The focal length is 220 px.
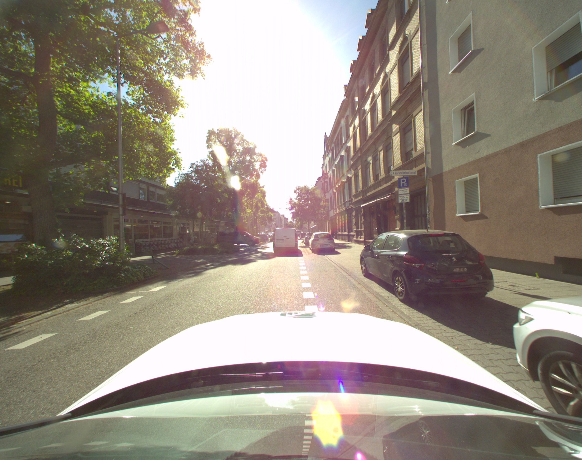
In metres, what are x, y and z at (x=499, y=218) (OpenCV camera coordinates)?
(6.46, -0.32, 6.88)

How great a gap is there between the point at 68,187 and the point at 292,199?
1014 inches

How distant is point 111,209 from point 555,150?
73.4 ft

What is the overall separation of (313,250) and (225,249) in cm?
726

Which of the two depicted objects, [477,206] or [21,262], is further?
[477,206]

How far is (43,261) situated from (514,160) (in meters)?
13.6

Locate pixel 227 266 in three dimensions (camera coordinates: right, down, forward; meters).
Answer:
(-3.13, 1.73, 10.00)

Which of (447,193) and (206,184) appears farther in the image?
(206,184)

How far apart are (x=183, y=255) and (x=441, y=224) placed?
16675 mm

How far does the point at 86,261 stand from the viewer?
654 cm

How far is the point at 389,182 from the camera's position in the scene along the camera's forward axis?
15.1m

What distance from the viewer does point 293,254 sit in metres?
15.0

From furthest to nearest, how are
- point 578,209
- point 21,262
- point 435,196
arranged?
point 435,196 → point 21,262 → point 578,209

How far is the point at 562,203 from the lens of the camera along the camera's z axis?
5.51m

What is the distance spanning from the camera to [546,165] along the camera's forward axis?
577 cm

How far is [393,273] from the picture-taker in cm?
499

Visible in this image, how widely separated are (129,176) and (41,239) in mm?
4815

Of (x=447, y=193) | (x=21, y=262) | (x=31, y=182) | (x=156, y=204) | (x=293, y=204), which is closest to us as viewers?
(x=21, y=262)

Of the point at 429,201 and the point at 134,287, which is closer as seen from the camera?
the point at 134,287

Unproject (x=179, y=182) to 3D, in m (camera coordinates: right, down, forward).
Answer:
(-9.01, -3.55, 16.99)

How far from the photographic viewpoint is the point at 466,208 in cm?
860

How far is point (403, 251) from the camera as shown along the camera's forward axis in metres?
4.58

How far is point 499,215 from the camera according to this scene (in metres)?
6.87
